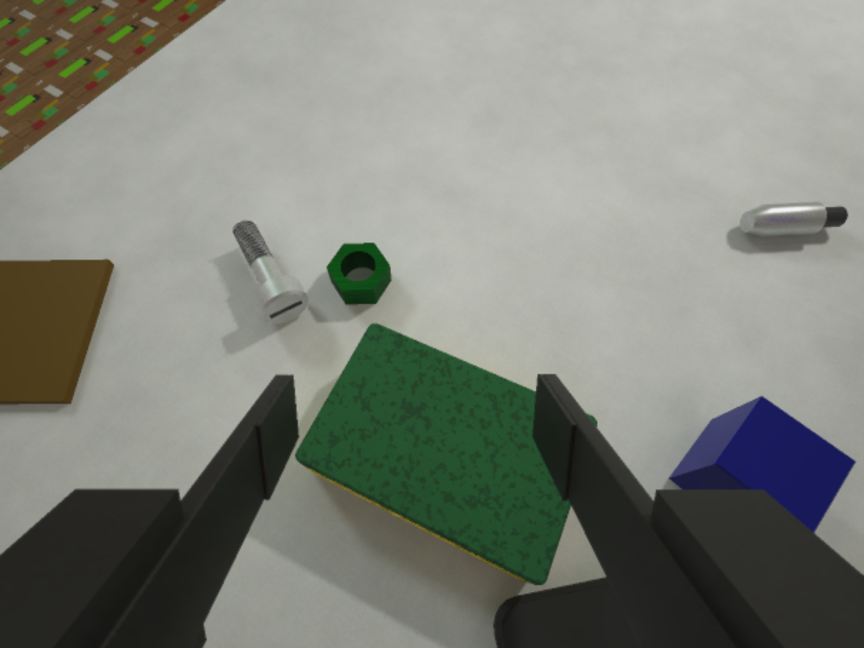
**Question:** Relative to my fingertips, how far to the side is the sponge at (441, 451)?
**Answer:** From here, 10 millimeters to the right.

**Question:** is the bolt on the gripper's right side
**Answer:** No

**Question:** Does the plug appear on the left or right relative to the tool tip?
**Answer:** Hmm, right.

**Question:** am i left of the nut
**Answer:** No

**Question:** Current distance from fingertips to the tile at (23, 328)?
**Answer:** Around 210 millimeters to the tile at (23, 328).

**Question:** With a tolerance of 20 millimeters, is the gripper pointed at point (384, 206)?
**Answer:** No

**Question:** How far forward, along the gripper's axis, is the nut from the tips of the jaws?
**Answer:** Approximately 125 millimeters.

**Question:** I need to know whether the block at (767, 460) is less than 200 millimeters from the hand's fingertips.
**Answer:** Yes

